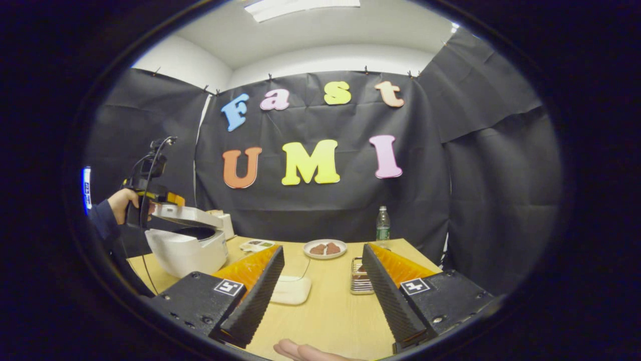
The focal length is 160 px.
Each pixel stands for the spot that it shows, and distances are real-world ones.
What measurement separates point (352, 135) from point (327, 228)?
69.7 centimetres

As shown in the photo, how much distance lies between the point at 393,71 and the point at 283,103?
3.500 feet

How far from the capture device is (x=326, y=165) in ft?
3.275

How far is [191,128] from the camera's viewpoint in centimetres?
95.8

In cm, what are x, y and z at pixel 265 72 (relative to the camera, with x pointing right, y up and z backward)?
(-56.3, 125.9, -116.2)

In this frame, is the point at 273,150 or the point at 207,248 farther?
the point at 273,150

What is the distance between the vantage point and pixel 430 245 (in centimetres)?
86.7

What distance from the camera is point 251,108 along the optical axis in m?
1.078

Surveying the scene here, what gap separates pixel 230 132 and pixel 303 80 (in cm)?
76.0

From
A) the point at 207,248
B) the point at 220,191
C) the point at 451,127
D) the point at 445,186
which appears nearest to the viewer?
the point at 207,248

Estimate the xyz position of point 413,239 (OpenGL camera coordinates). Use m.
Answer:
(0.620, -0.427, -0.896)

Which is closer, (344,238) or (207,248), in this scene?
(207,248)

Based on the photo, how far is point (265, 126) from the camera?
104.6 centimetres

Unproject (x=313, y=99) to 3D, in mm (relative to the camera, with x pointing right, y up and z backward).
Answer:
(-61, 713, -1038)

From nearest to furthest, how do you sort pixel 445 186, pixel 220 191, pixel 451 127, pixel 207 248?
pixel 207 248 < pixel 451 127 < pixel 445 186 < pixel 220 191

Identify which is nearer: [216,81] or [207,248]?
[207,248]

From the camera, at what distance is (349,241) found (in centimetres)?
93.8

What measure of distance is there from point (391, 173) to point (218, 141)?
1312 mm

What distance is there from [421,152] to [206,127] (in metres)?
1.704

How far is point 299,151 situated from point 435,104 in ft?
3.641

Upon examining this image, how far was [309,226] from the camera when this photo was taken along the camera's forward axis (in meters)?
0.955

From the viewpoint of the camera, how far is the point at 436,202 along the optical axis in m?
0.877

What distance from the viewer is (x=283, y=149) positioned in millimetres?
1027
